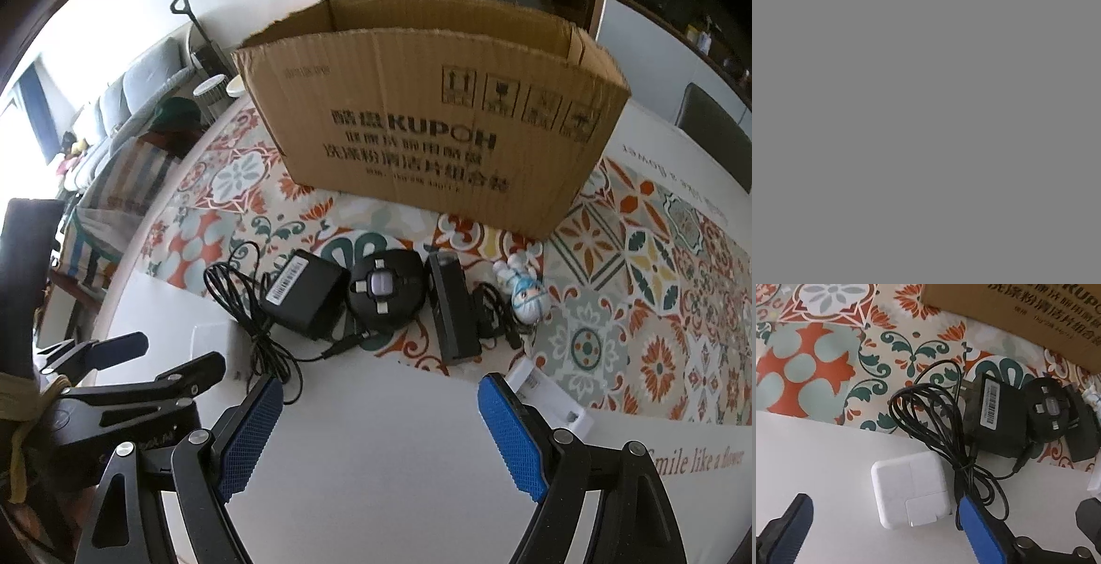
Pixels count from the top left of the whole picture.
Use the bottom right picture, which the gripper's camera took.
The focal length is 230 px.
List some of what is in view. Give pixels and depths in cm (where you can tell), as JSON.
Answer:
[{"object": "counter", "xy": [822, 555], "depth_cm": 13.1}, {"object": "white power adapter", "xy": [911, 489], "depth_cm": 13.0}, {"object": "coiled black cable", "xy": [948, 441]}, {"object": "black power brick", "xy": [996, 418], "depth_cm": 14.9}]

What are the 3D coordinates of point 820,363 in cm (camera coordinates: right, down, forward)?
(-8.7, -5.2, 16.8)

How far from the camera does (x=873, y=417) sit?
165mm

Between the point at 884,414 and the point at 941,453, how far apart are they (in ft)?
0.172

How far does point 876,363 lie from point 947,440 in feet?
0.280

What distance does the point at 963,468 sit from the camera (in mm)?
146

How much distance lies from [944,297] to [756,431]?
19.8 cm

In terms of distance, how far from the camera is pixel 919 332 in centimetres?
19.4

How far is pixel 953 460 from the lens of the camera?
0.485 ft

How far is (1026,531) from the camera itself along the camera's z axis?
167mm

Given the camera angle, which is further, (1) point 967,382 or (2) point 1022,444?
(1) point 967,382

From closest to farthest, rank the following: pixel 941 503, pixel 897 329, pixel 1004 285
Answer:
pixel 941 503 → pixel 1004 285 → pixel 897 329

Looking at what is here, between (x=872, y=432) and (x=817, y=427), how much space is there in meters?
0.042

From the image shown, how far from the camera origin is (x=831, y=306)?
18.6 centimetres

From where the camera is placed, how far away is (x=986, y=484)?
0.156 meters

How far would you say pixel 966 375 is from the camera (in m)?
0.191

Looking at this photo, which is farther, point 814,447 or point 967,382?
point 967,382

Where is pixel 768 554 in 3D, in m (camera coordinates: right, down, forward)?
(-0.052, 0.044, 0.053)
